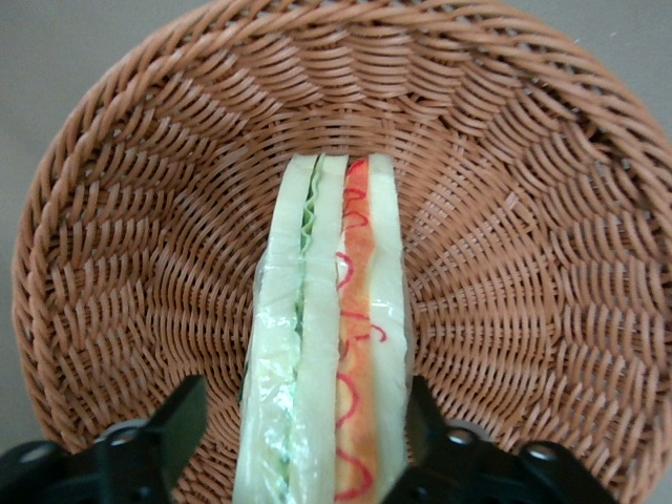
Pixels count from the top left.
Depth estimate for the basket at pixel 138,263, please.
Approximately 8.3 inches
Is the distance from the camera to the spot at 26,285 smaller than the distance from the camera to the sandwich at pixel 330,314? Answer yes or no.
No
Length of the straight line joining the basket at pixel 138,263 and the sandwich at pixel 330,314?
Approximately 5.1 inches
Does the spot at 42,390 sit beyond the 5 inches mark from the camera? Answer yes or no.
Yes
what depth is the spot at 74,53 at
Approximately 8.2 inches
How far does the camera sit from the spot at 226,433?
Approximately 9.1 inches
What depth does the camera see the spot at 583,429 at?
Approximately 7.7 inches
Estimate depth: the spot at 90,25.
Approximately 8.0 inches
